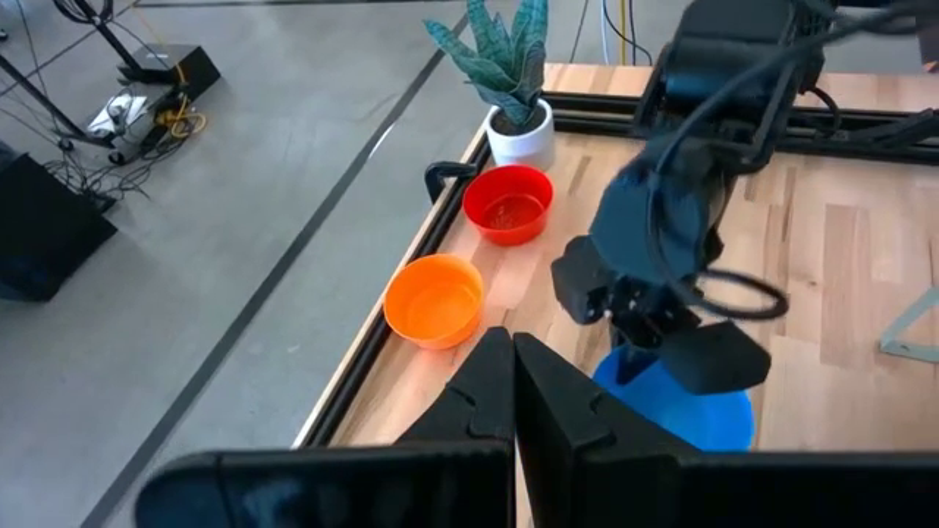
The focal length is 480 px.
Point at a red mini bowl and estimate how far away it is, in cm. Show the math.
Location: (509, 192)
Endpoints: (466, 193), (547, 213)
Size in pixels = √((547 - 466)² + (213 - 193)²) = 83 px
True size ≈ 11.3 cm
Depth = focal length × true size / size in pixels = 480 × 11.3 / 83 = 65.3 cm
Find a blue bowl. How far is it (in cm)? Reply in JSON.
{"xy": [690, 411], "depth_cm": 37.5}
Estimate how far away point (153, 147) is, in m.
2.773
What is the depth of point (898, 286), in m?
0.486
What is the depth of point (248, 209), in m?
2.251
